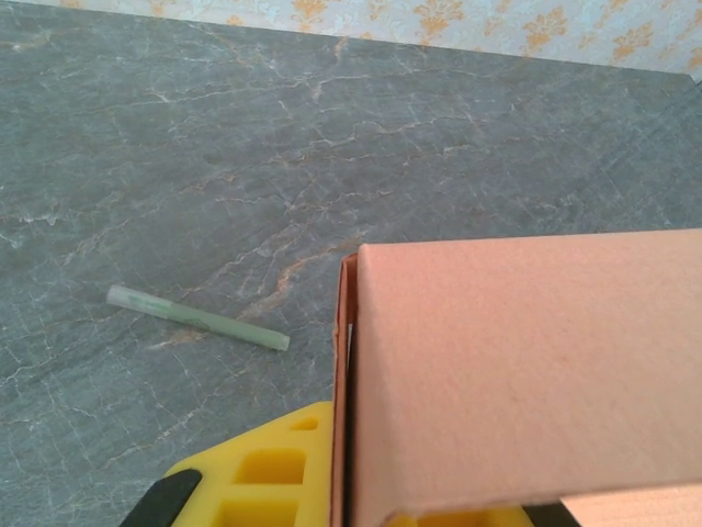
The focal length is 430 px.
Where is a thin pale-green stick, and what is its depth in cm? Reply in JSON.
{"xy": [199, 316], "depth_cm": 28.2}
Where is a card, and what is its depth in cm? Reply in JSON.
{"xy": [527, 374], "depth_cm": 4.7}
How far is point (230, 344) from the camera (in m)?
0.289
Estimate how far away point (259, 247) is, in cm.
32.6
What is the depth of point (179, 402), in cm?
26.5
